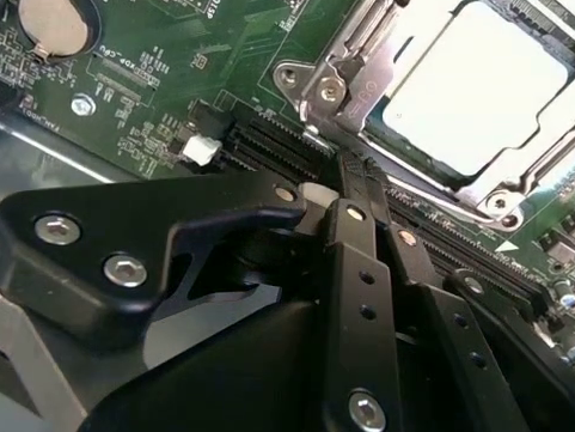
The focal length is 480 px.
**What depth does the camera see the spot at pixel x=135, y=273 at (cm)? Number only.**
7.2

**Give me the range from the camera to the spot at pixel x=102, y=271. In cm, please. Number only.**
7.0

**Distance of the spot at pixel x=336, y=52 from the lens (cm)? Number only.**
13.5

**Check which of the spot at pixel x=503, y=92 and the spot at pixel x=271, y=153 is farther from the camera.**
spot at pixel x=271, y=153

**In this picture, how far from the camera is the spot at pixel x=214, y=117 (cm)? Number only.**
13.9

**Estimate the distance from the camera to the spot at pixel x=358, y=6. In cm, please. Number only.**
12.9

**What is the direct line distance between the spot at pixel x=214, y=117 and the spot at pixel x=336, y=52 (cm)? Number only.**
4.0

